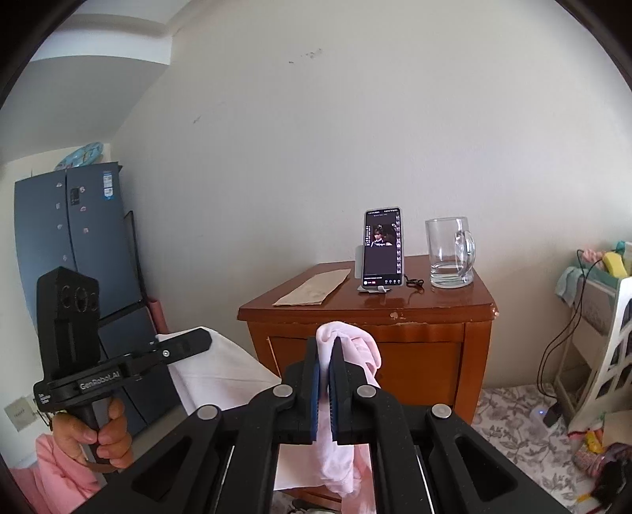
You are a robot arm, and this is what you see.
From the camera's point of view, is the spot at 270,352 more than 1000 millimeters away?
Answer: No.
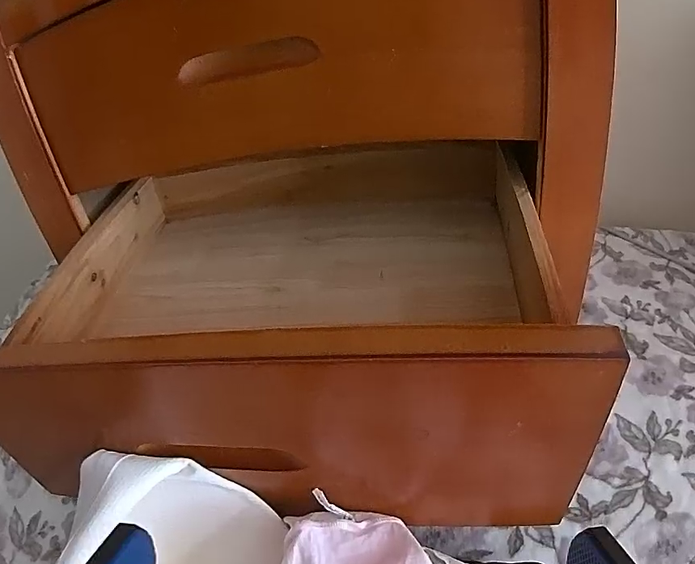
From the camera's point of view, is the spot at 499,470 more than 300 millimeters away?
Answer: No.
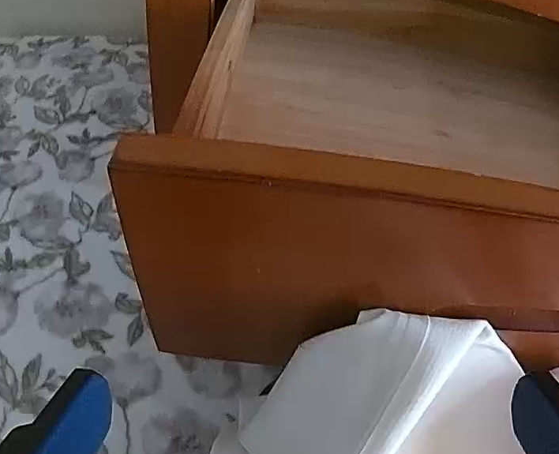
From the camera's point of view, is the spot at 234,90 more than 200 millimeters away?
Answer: Yes.
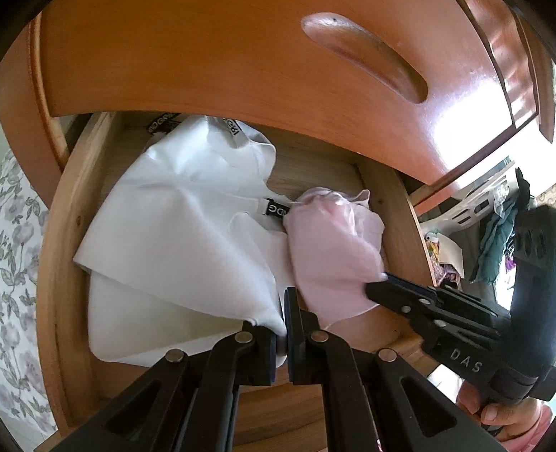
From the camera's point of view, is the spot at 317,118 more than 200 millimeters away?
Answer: No.
